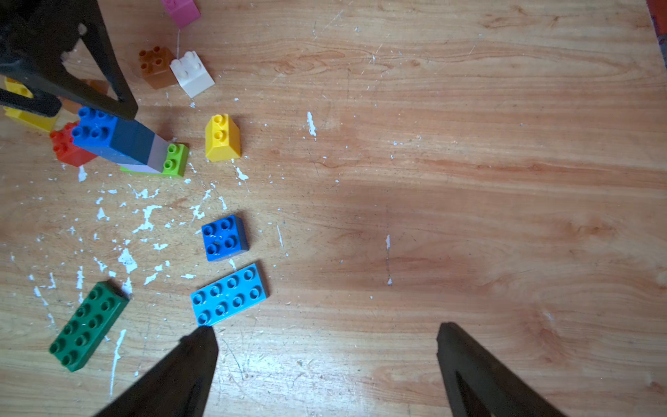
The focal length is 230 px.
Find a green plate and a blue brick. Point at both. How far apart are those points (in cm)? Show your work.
Green plate: pixel (88, 324), depth: about 20.7 cm
Blue brick: pixel (225, 237), depth: about 21.3 cm
Gap in the image plane: about 13.9 cm
Depth gap = 21.3 - 20.7 = 0.6 cm
Straight-line distance = sqrt(gap in the image plane^2 + depth gap^2) = sqrt(13.9^2 + 0.6^2) = 13.9 cm
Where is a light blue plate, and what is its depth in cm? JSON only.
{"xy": [230, 294], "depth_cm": 21.1}
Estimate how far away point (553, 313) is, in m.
0.205
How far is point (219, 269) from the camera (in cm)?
22.6
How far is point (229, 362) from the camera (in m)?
0.208
